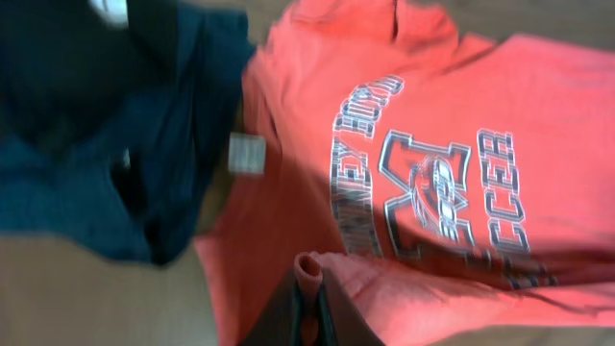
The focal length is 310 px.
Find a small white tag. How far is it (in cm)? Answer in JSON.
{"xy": [248, 145], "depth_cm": 31.5}
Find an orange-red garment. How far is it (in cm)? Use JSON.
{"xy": [438, 133], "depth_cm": 37.2}
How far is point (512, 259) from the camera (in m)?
0.339
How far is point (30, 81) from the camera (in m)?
0.191
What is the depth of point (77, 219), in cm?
20.3
